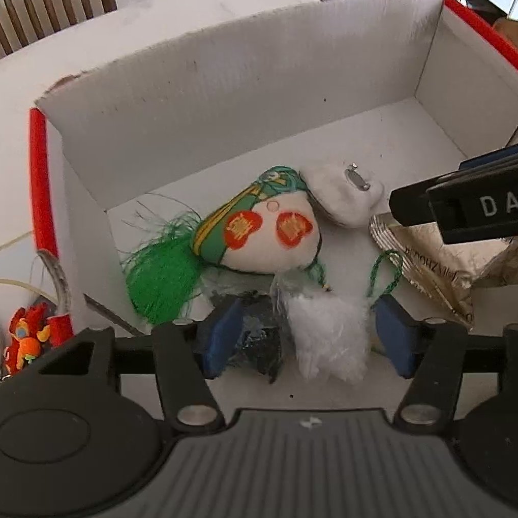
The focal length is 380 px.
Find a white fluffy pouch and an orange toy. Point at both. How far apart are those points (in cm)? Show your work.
White fluffy pouch: pixel (344, 193), depth ≈ 23.2 cm
Orange toy: pixel (26, 336), depth ≈ 18.4 cm
Gap across the image ≈ 22.4 cm
Depth gap = 23.2 - 18.4 = 4.8 cm
Total distance = √(gap across the image² + depth gap²) = √(22.4² + 4.8²) = 22.9 cm
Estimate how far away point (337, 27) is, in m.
0.225
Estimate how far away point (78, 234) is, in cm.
16.5
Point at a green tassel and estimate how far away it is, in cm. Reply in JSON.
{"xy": [165, 272], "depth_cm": 22.3}
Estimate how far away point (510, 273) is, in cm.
20.5
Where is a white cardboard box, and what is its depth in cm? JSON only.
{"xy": [237, 41], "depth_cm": 20.1}
